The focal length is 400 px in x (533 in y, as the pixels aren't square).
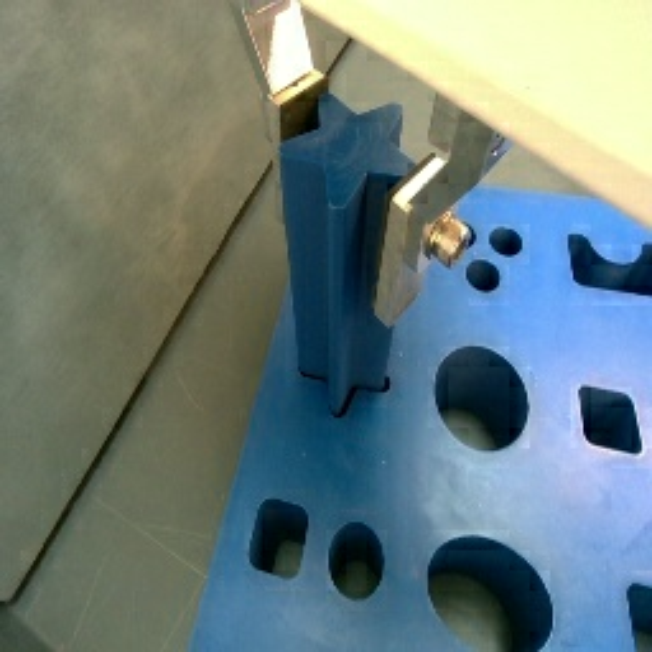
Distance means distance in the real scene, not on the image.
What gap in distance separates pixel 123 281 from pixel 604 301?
0.937 feet

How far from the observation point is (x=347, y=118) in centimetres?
13.0

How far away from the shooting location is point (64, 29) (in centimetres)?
26.1

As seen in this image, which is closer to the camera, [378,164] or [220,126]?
[378,164]

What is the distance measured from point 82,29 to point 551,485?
343 millimetres

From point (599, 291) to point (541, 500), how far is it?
99mm

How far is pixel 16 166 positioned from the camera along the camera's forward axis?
0.766 ft

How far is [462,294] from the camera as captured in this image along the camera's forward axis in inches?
8.37

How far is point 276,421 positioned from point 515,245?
0.159 m

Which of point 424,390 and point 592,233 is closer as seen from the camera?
point 424,390

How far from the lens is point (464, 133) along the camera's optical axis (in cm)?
9.7

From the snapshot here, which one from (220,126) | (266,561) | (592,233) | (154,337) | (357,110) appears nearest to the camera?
(266,561)

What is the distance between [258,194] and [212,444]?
0.582 ft

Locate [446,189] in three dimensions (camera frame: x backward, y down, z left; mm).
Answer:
(-106, -28, -34)

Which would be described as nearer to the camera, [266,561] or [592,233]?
[266,561]

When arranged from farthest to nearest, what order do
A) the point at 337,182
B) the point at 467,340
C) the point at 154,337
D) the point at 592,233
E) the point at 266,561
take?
1. the point at 154,337
2. the point at 592,233
3. the point at 467,340
4. the point at 266,561
5. the point at 337,182

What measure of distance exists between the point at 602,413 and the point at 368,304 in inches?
5.19

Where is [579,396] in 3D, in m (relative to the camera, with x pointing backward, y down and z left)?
(-0.183, 0.023, -0.121)

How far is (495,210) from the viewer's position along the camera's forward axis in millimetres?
239

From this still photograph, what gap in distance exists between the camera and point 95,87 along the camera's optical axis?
0.269 meters

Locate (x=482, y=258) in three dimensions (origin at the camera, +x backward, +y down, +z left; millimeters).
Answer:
(-223, -30, -92)

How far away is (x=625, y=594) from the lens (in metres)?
0.148

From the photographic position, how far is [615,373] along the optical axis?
0.612 ft
